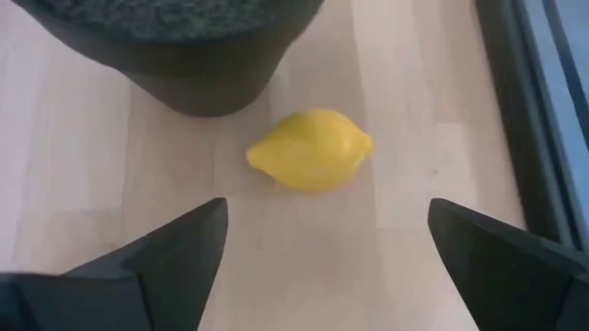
pre-approach end effector alignment for the loose lemon near (312, 149):
Left: 0.1 inches; up: 0.4 inches.
the loose lemon near (312, 149) along-axis offset from the fingertips:
1.9 inches.
